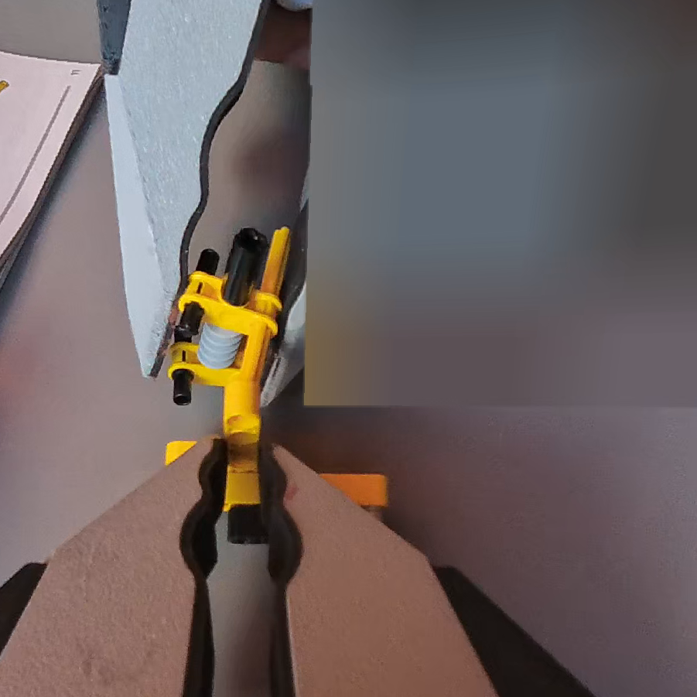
Relative to the camera, the spot at (647, 644) sits at a depth of 160 millimetres.
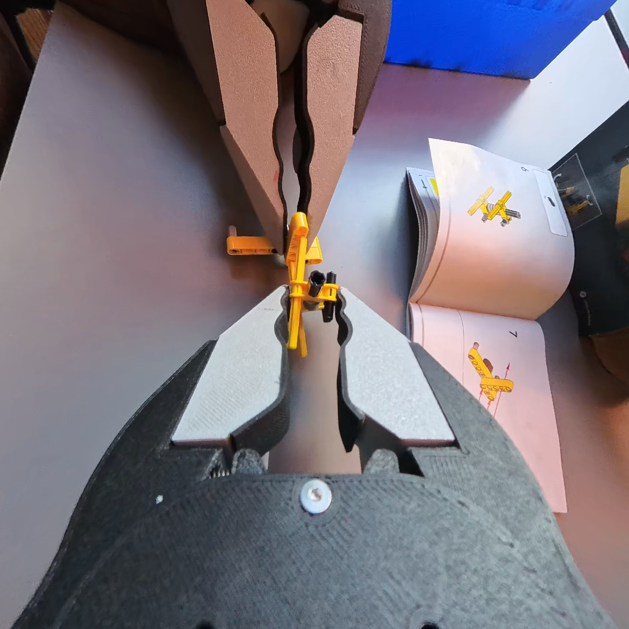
Relative to the camera, the dark box @ (605, 255) sits at a depth of 183 millimetres.
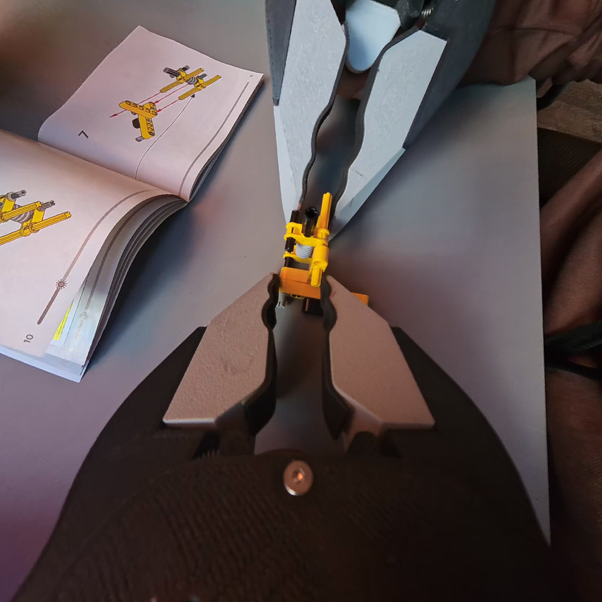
Relative to the camera, the yellow lego assembly @ (306, 250) sits at a depth of 138 millimetres.
